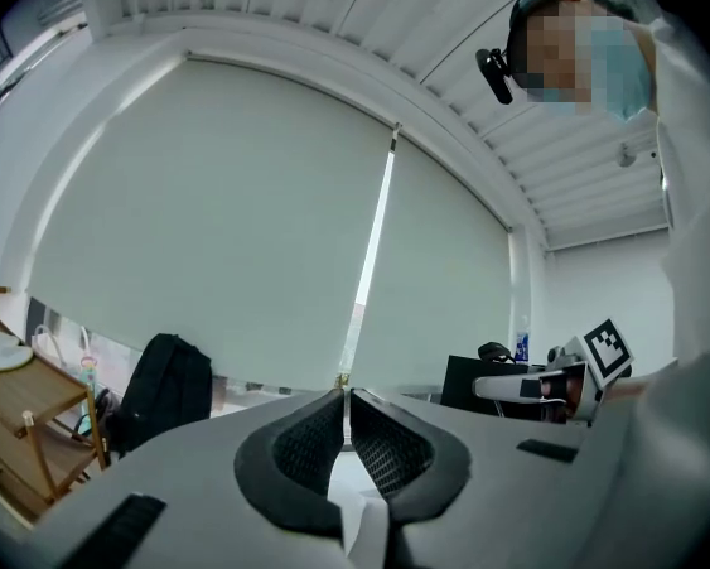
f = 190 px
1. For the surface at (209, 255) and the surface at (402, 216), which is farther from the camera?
surface at (402, 216)
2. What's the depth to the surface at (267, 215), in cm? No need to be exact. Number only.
76
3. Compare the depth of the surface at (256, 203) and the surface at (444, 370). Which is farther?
surface at (444, 370)
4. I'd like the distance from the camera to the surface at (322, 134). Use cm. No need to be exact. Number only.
95
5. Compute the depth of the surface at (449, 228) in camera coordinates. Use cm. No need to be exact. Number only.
132
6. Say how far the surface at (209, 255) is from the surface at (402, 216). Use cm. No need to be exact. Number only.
103
